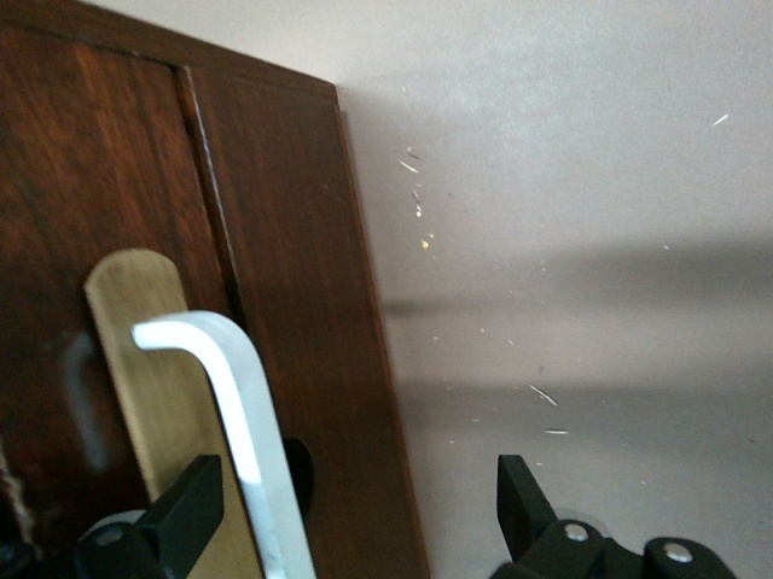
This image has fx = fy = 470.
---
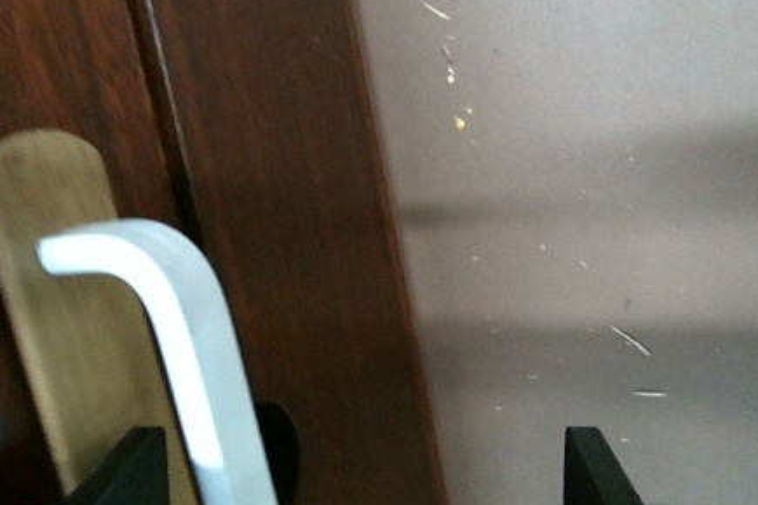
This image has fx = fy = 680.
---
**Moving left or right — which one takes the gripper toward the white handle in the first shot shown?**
left

